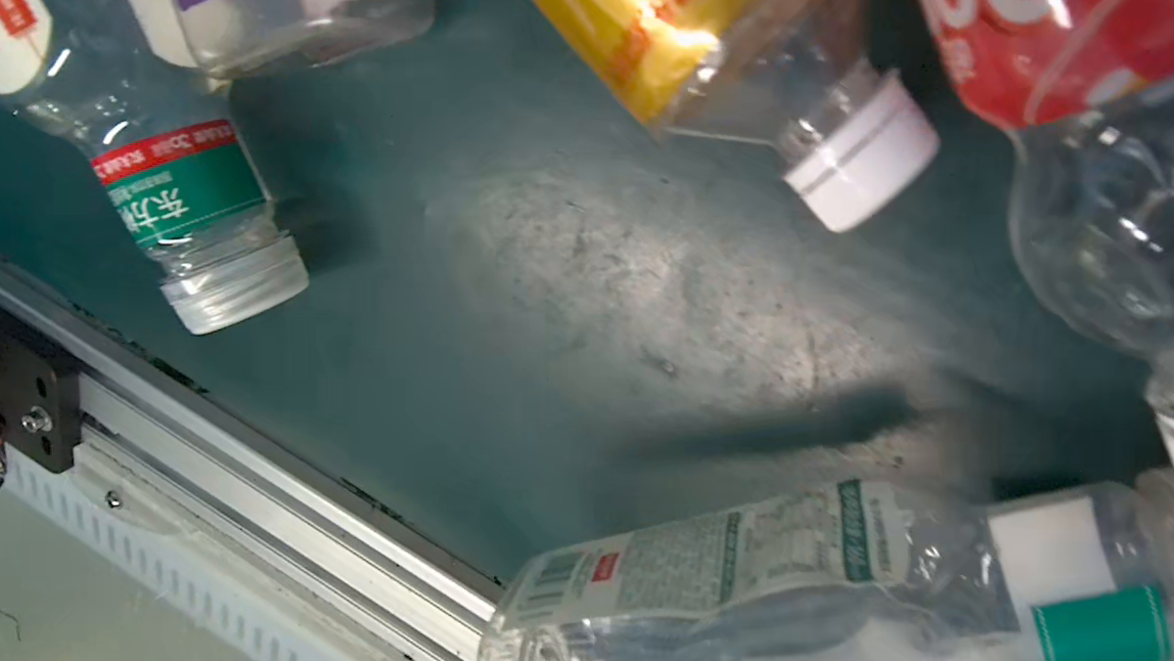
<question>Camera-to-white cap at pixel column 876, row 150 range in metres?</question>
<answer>0.142 m</answer>
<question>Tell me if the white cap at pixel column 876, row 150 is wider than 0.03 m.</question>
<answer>No</answer>
